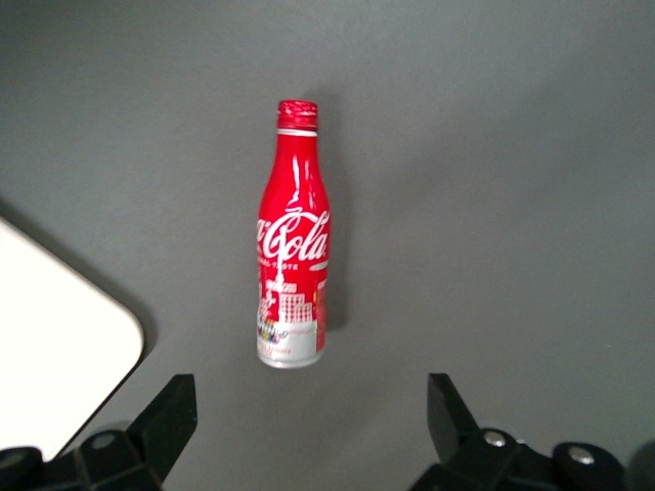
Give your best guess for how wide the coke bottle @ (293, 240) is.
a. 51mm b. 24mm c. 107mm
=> a. 51mm
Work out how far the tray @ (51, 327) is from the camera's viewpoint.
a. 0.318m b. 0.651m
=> a. 0.318m
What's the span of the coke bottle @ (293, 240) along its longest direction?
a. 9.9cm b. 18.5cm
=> b. 18.5cm
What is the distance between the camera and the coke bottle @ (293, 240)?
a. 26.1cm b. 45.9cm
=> a. 26.1cm
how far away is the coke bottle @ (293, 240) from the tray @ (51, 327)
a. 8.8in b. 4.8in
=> a. 8.8in
